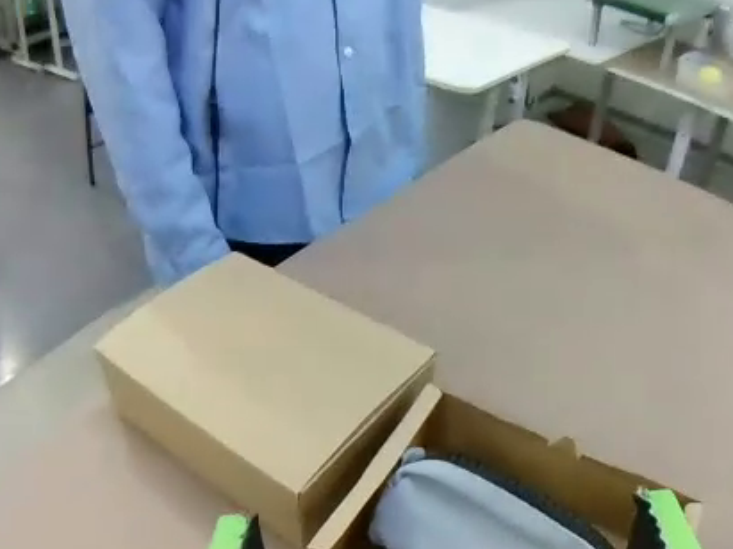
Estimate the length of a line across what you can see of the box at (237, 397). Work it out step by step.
True size ≈ 19.2 cm
Opposite edges: (186, 466), (315, 293)
Size in the image = √((315 − 186)² + (466 − 293)²) = 216 px
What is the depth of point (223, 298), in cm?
57.1
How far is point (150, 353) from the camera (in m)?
0.511
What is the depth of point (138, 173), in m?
0.657
